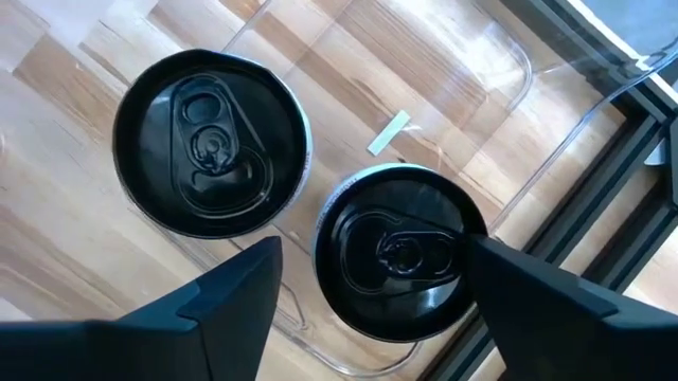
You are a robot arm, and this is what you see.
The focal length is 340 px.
What distance separates the spot at pixel [60, 85] from the bin at [498, 65]? In meters, please.
=> The distance of the spot at pixel [60, 85] from the bin at [498, 65] is about 0.312 m.
Can you tell if the bin at [498, 65] is closer to the camera than the spot at pixel [252, 363]? Answer yes or no.
=> No.
How far does the spot at pixel [512, 212] lie from the point of view of this shot? In meters, please.
=> From the look of it, the spot at pixel [512, 212] is 0.267 m from the camera.
Please report the distance between the lens and the spot at pixel [620, 22]. In meters, please.
=> The distance between the lens and the spot at pixel [620, 22] is 0.241 m.
Measure how far the spot at pixel [252, 363] and the spot at pixel [512, 212] are from each other. In meters, please.
=> In the real scene, the spot at pixel [252, 363] and the spot at pixel [512, 212] are separated by 0.239 m, point to point.
